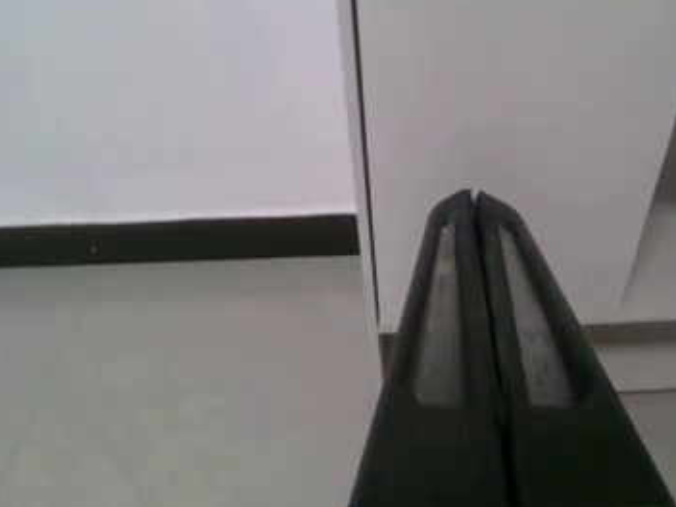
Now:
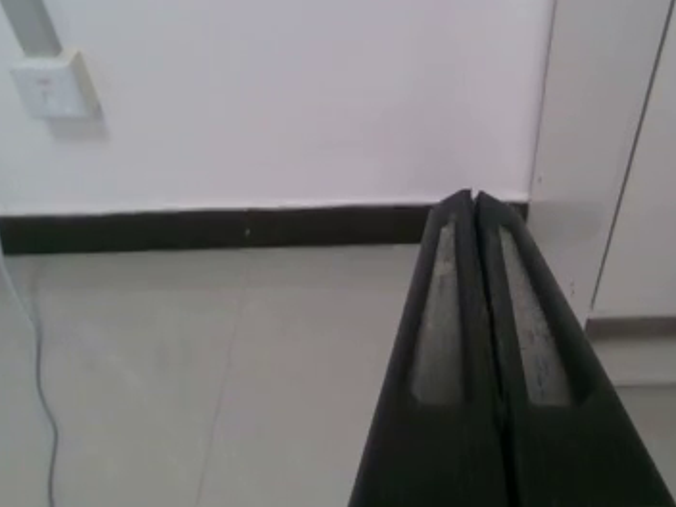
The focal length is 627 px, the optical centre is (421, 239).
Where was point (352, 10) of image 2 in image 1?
[148, 23]
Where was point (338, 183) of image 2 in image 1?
[170, 197]
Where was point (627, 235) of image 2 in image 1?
[384, 245]
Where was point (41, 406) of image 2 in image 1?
out of view
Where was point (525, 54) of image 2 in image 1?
[334, 65]
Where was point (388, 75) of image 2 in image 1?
[198, 88]
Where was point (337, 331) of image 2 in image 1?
[160, 346]
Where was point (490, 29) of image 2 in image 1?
[293, 40]
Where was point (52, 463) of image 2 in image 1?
out of view
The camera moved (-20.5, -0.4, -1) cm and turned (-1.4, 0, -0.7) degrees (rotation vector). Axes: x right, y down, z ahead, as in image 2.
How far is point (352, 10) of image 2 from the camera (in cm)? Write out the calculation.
Match in image 1: (148, 23)
Lens distortion: small
Corrected for the turn = (148, 23) rotated by (1.4, 0, 0.7) degrees = (148, 2)
Parallax in x = 148 - 352 = -204 px
Pixels from centre = 148 - 421 = -273 px
Depth = (focal length * move right - pixels from centre * move ahead) / parallax = (627 * (-20.5) - (-273) * (-1)) / (-204) = (-12853.5 - 273) / (-204) = -13126.5 / (-204) = 64.3 cm
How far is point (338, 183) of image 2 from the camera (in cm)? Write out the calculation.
Match in image 1: (170, 197)
Lens distortion: small
Corrected for the turn = (170, 197) rotated by (1.4, 0, 0.7) degrees = (170, 179)
Parallax in x = 170 - 338 = -168 px
Pixels from centre = 170 - 421 = -251 px
Depth = (focal length * move right - pixels from centre * move ahead) / parallax = (627 * (-20.5) - (-251) * (-1)) / (-168) = (-12853.5 - 251) / (-168) = -13104.5 / (-168) = 78.0 cm
